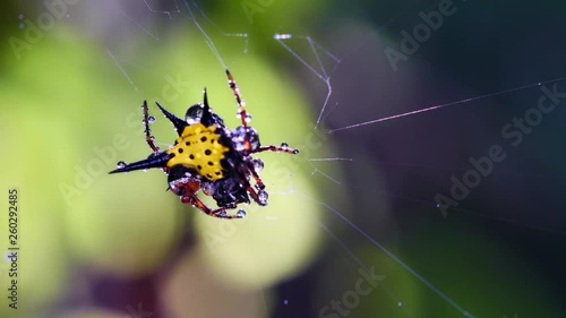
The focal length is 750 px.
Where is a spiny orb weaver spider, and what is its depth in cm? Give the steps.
Location: (209, 157)
Endpoints: (146, 135), (264, 185)
Size in the image = √((264 - 146)² + (185 - 135)²) = 128 px
True size ≈ 1.1 cm
Depth = focal length · true size / size in the image = 750 · 1.1 / 128 = 6.4 cm
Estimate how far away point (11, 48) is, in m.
0.090
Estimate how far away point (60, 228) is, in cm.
9.0
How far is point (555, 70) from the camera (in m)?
0.096
